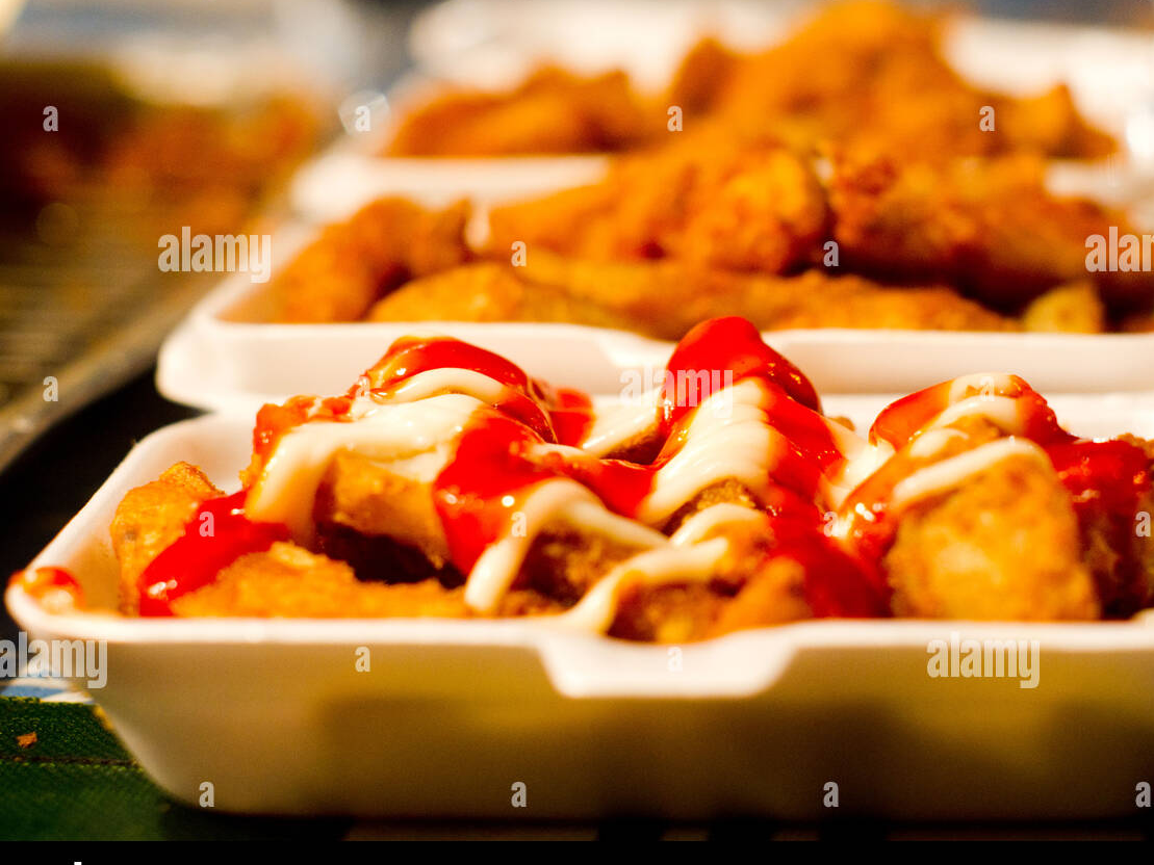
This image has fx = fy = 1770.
1. Please estimate how far the white foam container at pixel column 717, row 691 lies from the fried food piece at pixel column 676, row 300.
12.9 centimetres
2. From the camera's point of view, which is nearer: the white foam container at pixel column 717, row 691 or the fried food piece at pixel column 676, row 300?
the white foam container
3. What's the real length of the fried food piece at pixel column 676, row 300, longest dimension?
11.6 centimetres
